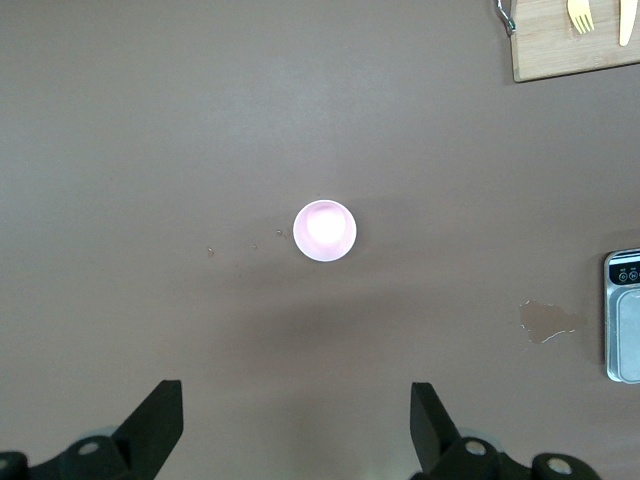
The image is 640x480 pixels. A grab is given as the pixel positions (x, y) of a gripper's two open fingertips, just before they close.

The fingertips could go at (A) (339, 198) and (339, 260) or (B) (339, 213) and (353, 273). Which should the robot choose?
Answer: A

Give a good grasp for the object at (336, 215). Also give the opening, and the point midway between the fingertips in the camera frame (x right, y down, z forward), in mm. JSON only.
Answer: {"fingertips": [[296, 211], [358, 225]], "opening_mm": 90, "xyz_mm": [6, -37, 548]}

